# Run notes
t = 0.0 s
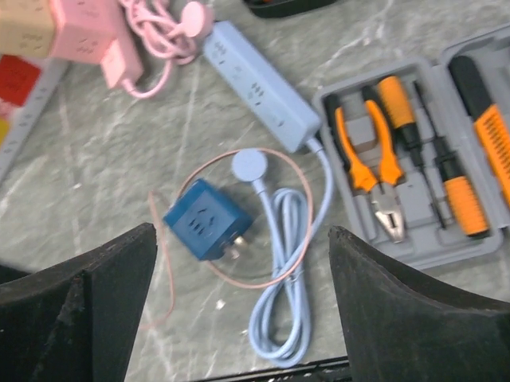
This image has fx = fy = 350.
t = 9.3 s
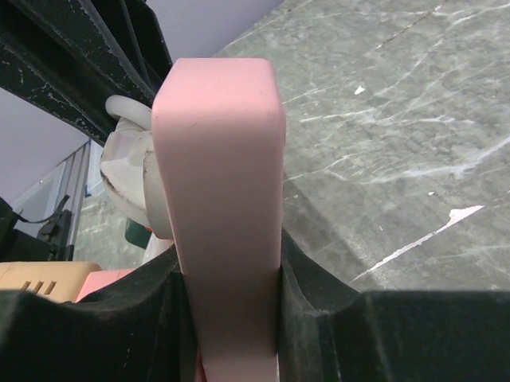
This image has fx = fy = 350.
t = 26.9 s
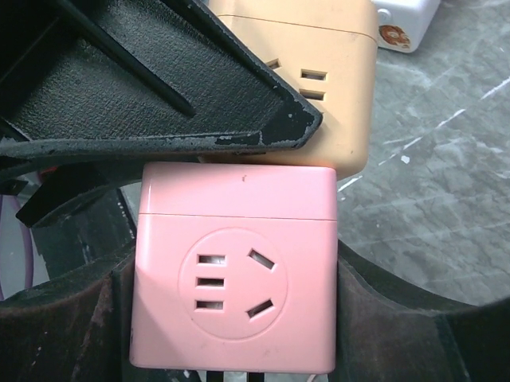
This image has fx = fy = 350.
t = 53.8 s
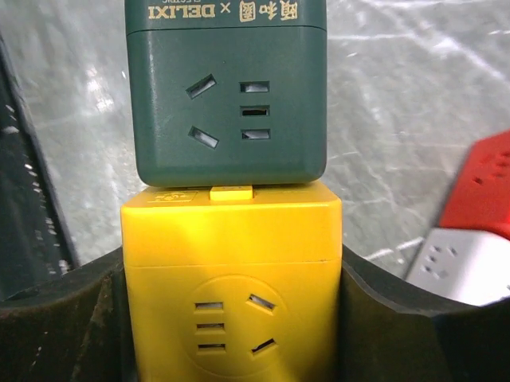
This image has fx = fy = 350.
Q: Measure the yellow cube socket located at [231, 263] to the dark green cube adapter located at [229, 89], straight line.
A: roughly 0.046 meters
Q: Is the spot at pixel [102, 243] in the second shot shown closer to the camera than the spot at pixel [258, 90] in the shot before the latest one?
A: no
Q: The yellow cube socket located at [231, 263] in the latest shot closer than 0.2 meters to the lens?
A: yes
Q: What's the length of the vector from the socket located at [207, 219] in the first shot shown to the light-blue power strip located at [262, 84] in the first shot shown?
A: roughly 0.150 meters
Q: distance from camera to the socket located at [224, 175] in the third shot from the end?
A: roughly 0.075 meters
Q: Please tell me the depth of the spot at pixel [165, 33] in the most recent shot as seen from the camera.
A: roughly 0.090 meters
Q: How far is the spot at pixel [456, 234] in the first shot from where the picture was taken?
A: roughly 0.326 meters
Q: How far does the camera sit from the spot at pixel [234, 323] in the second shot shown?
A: roughly 0.104 meters
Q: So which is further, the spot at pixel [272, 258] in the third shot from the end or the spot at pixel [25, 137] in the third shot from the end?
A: the spot at pixel [25, 137] in the third shot from the end
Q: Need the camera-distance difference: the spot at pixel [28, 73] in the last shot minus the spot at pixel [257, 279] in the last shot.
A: roughly 0.125 meters
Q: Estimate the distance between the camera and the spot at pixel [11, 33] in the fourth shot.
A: roughly 0.215 meters
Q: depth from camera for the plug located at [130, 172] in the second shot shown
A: roughly 0.106 meters
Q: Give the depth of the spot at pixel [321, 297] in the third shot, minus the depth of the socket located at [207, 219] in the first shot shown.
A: -0.235 meters
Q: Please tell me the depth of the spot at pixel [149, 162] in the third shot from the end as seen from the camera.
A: roughly 0.106 meters
